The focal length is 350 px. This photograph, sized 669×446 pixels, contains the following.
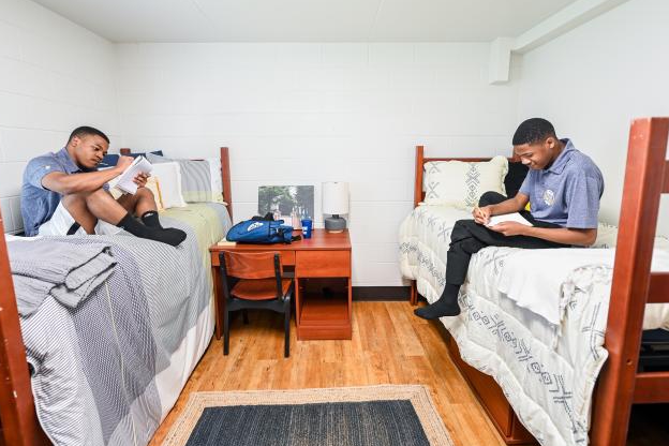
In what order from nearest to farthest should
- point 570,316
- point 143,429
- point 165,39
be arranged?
point 570,316 < point 143,429 < point 165,39

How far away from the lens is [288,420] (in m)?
1.61

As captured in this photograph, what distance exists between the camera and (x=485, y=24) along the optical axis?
2353 mm

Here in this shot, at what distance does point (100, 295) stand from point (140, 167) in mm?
762

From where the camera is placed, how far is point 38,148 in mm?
1858

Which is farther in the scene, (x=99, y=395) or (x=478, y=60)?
(x=478, y=60)

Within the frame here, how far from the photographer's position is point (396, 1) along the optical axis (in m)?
1.98

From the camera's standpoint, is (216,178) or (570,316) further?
(216,178)

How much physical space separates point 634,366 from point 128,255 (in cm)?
165

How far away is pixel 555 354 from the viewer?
1.13 m

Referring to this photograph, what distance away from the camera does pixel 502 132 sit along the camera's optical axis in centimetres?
287

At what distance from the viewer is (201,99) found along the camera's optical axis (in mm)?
2661

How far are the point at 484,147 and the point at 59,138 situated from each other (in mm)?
2983

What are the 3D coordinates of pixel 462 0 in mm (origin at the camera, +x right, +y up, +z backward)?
(714, 1253, -1981)

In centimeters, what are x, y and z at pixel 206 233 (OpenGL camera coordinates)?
(-83, -6, -222)

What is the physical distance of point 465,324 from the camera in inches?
68.0

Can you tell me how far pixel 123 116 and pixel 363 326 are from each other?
95.9 inches

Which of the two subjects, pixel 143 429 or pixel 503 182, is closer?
pixel 143 429

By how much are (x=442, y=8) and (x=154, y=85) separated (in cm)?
211

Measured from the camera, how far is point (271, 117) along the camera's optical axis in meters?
2.73

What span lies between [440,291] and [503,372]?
66 cm

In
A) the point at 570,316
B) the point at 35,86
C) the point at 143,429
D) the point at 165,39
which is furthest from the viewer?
the point at 165,39

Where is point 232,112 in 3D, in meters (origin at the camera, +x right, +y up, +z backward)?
(-0.81, 0.88, -2.70)
